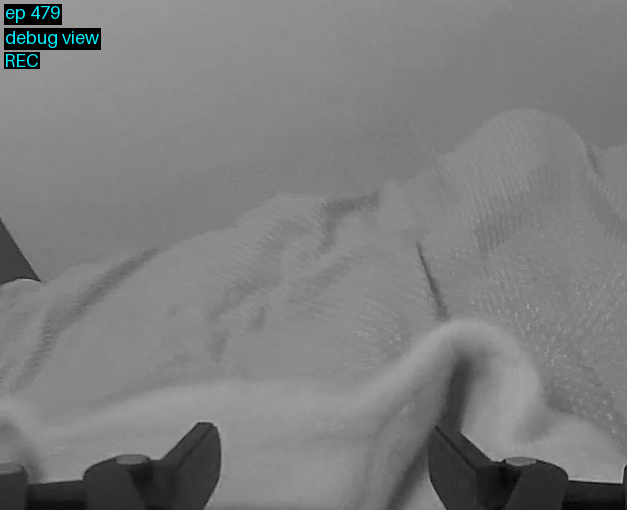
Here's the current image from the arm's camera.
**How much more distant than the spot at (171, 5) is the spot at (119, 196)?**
26.3 cm.

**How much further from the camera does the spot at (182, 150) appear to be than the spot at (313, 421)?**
The spot at (182, 150) sits 79.0 cm further back.

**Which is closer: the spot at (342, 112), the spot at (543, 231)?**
That would be the spot at (543, 231).

